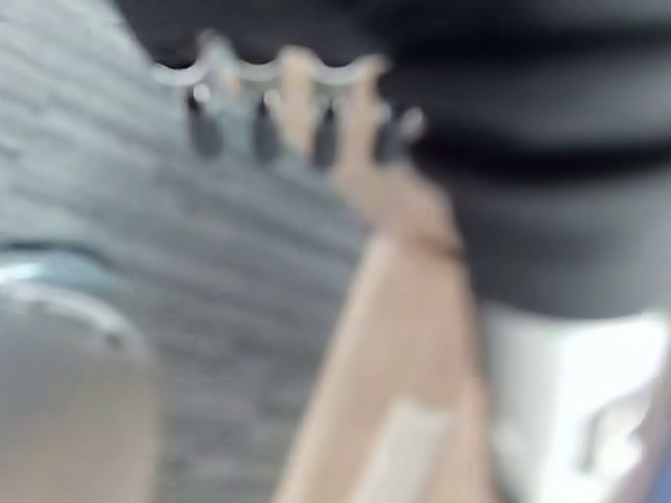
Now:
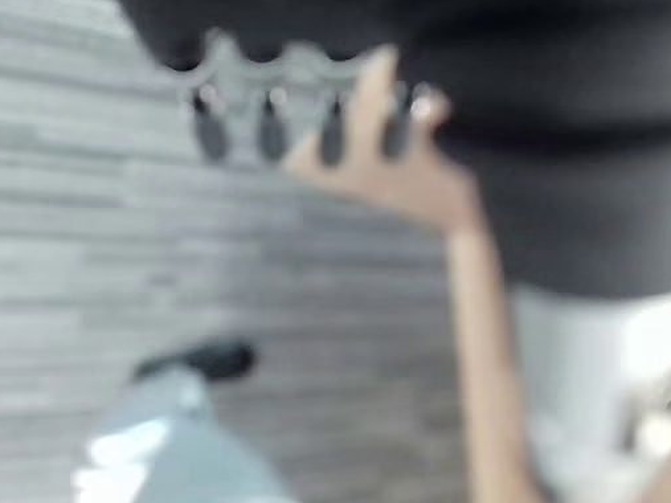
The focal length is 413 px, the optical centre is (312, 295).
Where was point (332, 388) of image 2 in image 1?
[175, 344]
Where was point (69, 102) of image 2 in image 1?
out of view
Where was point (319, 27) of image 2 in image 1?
on the gripper
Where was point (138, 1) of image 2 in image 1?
on the gripper
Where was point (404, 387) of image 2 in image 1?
[257, 366]
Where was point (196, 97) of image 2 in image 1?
on the gripper
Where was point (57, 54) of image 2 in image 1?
out of view
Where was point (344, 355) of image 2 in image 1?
[203, 313]
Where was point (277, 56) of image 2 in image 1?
on the gripper
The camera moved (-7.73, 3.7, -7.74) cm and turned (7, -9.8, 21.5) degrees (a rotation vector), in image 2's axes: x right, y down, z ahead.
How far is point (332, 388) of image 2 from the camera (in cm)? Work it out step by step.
Match in image 1: (175, 344)
Lens distortion: small
Without the rotation = (175, 344) rotated by (-7, 9.8, -21.5) degrees = (282, 426)
Shift in x = 282 - 332 = -50 px
Pixels from centre = 282 - 312 = -30 px
Depth = (focal length * move right - pixels from centre * move ahead) / shift = (413 * (-7.73) - (-30) * (-7.74)) / (-50) = (-3192.49 - 232.2) / (-50) = -3424.69 / (-50) = 68.5 cm
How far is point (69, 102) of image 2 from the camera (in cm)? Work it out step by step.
Match in image 1: out of view, so can't triangulate
Depth by eye ≈ 58.3 cm
